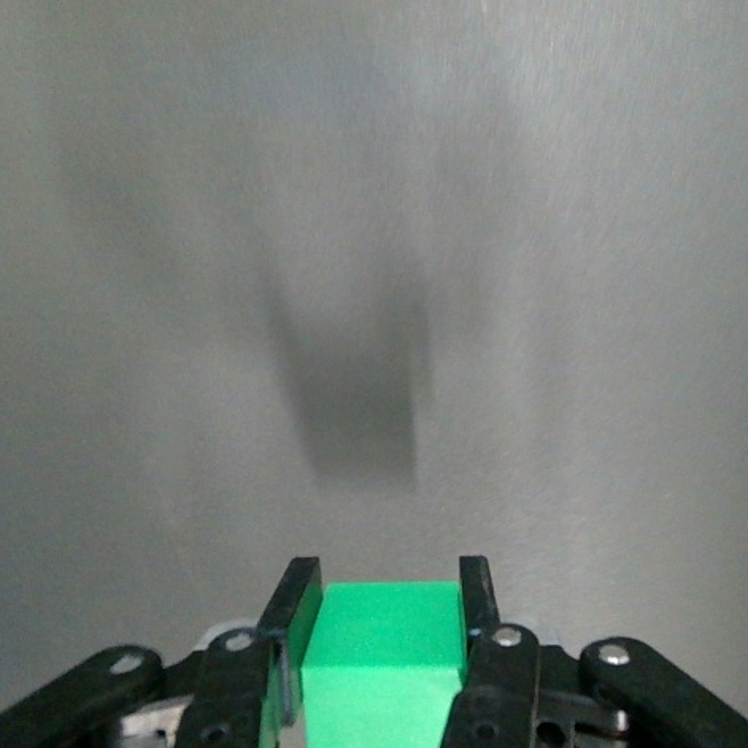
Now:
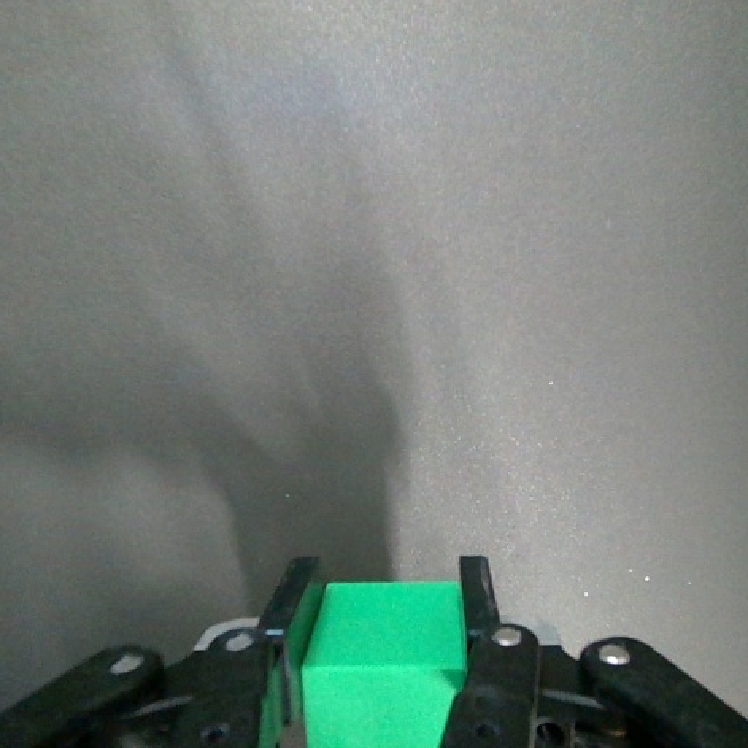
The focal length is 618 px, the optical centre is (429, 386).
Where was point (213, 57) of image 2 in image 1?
[414, 566]
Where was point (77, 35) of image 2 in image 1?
[334, 539]
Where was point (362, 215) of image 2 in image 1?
hidden
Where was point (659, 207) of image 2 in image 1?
hidden
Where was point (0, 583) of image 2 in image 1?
out of view
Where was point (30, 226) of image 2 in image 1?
hidden
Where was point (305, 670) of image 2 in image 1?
moved
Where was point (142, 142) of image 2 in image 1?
hidden
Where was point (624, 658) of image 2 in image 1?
on the gripper
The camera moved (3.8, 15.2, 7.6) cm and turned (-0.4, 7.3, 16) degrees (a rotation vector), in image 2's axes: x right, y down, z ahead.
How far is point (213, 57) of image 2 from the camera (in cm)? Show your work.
Same point in image 1: (414, 566)
Lens distortion: small
Without the rotation = (414, 566) rotated by (0.4, -7.3, -16) degrees = (386, 571)
Shift in y = 571 - 57 = 514 px
Pixels from centre = 571 - 386 = 185 px
Depth = (focal length * move down - pixels from centre * move ahead) / shift = (618 * 15.2 - 185 * 7.6) / 514 = (9393.6 - 1406) / 514 = 7987.6 / 514 = 15.5 cm
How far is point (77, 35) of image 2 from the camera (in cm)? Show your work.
Same point in image 1: (334, 539)
Lens distortion: small
Without the rotation = (334, 539) rotated by (0.4, -7.3, -16) degrees = (300, 570)
Shift in y = 570 - 35 = 535 px
Pixels from centre = 570 - 386 = 184 px
Depth = (focal length * move down - pixels from centre * move ahead) / shift = (618 * 15.2 - 184 * 7.6) / 535 = (9393.6 - 1398.4) / 535 = 7995.2 / 535 = 14.9 cm
